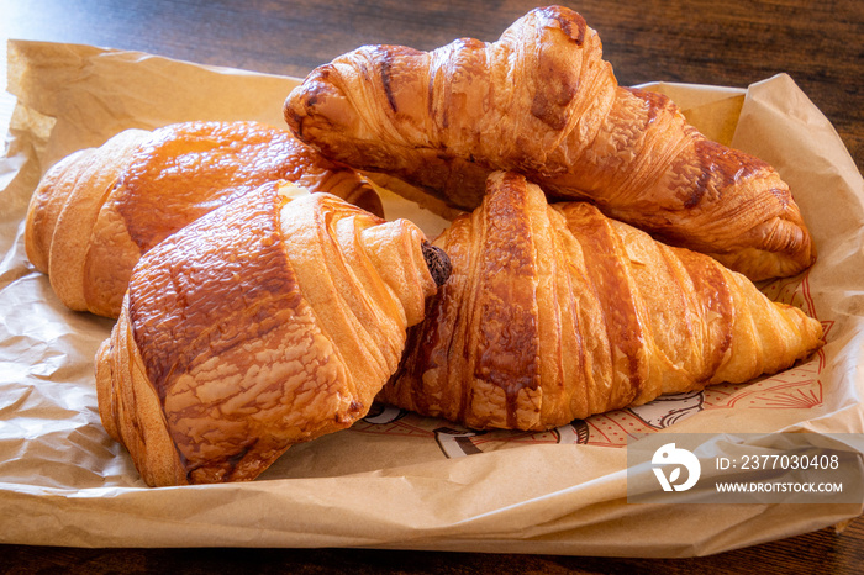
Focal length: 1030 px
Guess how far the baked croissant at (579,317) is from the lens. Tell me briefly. 299 mm.
